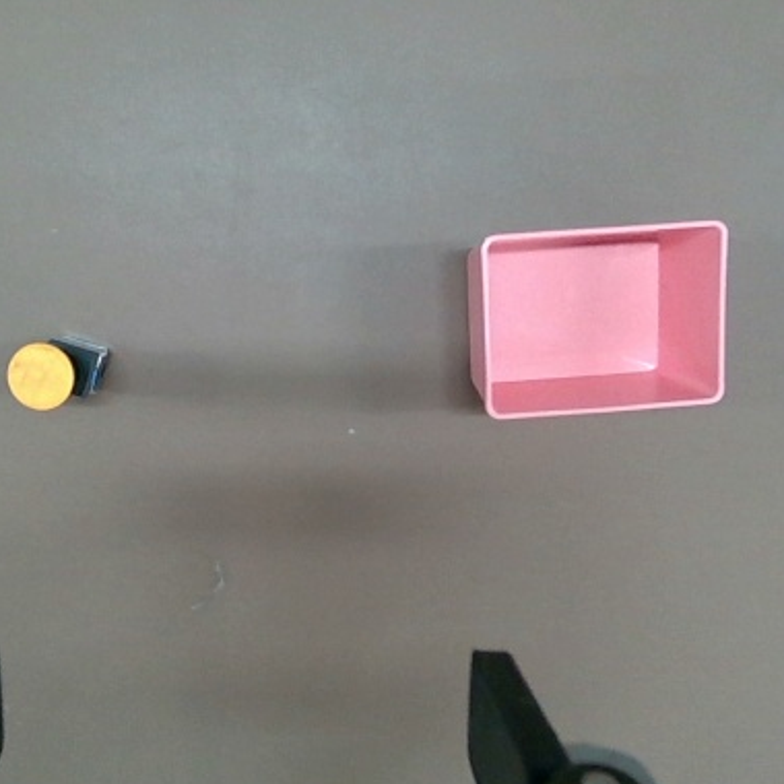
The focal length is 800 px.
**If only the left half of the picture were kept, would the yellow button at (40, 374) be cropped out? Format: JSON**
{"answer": "no"}

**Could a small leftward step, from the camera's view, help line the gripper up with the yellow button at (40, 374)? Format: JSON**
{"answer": "yes"}

